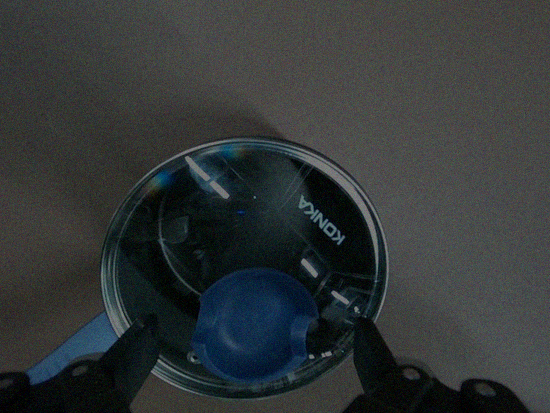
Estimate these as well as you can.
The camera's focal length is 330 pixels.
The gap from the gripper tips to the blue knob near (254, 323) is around 0.01 m.
